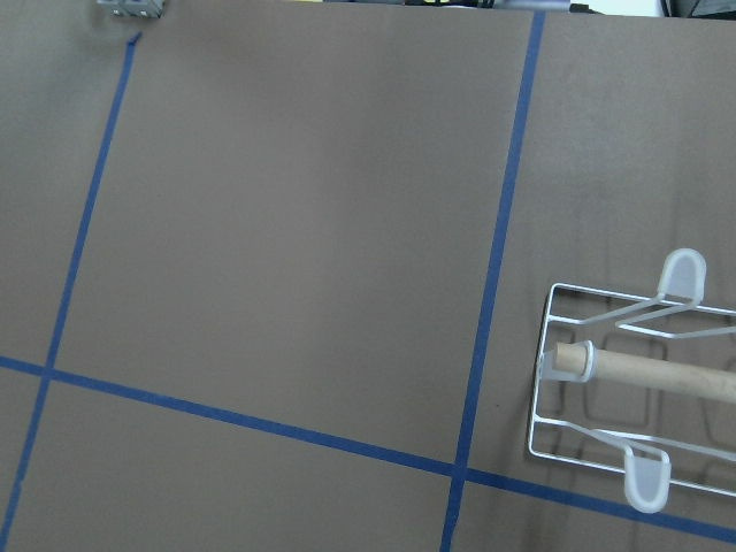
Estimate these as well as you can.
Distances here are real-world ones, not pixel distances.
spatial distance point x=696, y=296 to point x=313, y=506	32.3 cm.
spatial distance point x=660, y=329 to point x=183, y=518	41.7 cm.
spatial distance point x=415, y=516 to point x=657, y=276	26.5 cm.
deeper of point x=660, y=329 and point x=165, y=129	Point x=165, y=129.
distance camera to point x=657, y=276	41.1 cm.
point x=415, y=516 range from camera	41.6 cm.
